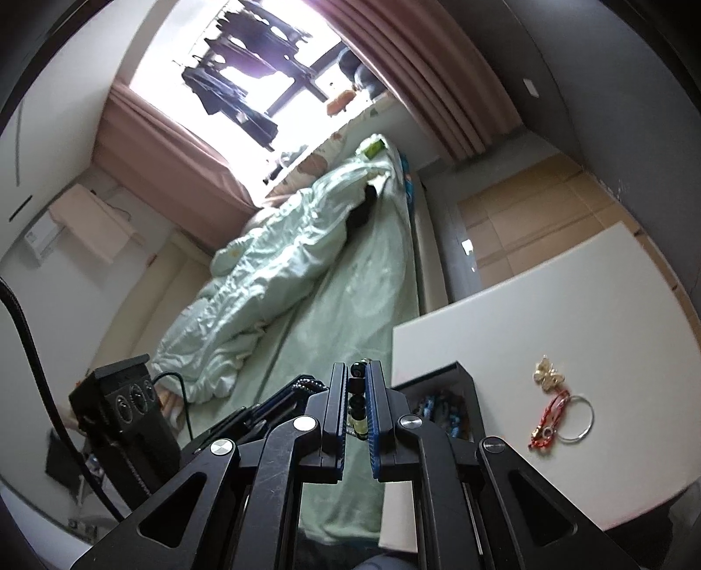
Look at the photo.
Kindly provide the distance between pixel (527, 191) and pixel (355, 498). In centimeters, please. 129.7 cm
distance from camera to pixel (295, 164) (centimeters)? 173.7 cm
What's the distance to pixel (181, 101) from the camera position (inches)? 57.2 in
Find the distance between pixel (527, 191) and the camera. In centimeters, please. 97.7 cm
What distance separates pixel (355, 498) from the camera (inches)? 12.4 in
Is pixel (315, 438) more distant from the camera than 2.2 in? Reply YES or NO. YES
